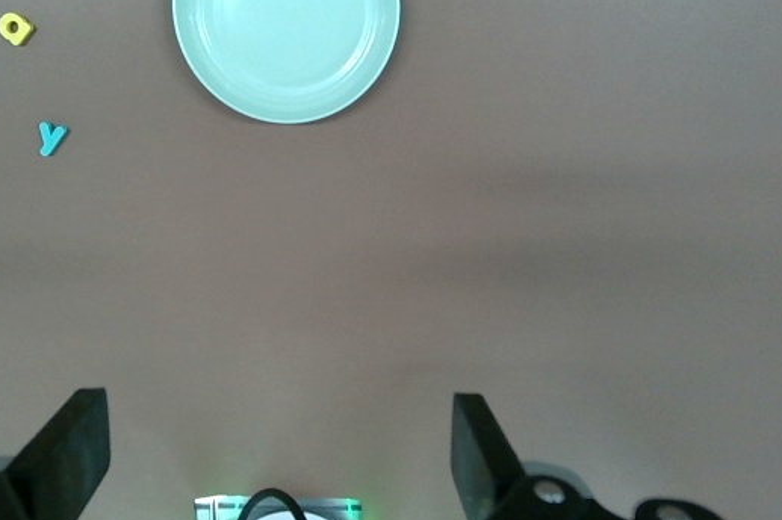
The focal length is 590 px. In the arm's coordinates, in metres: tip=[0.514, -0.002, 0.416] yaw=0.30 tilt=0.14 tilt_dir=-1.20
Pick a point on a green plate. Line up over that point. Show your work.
Green plate: pixel (286, 6)
Going straight down, the gripper lands at: (304, 146)
Offset right in the picture ≈ -0.014 m
Offset up in the picture ≈ 0.129 m
Picture right, in the arm's axes = (cos(yaw), sin(yaw)) = (cos(0.30), sin(0.30)) = (0.955, 0.296)
Picture up, in the arm's axes = (-sin(yaw), cos(yaw)) = (-0.296, 0.955)
Move = offset right * picture right + offset up * picture up = -0.014 * (0.955, 0.296) + 0.129 * (-0.296, 0.955) = (-0.052, 0.119) m
Goal = tip + move = (0.514, -0.002) + (-0.052, 0.119) = (0.462, 0.117) m
Distance to move = sqrt((-0.052)^2 + 0.119^2) = 0.130 m
Lined up already (within 0.02 m)? 0.130 >= 0.02, so no
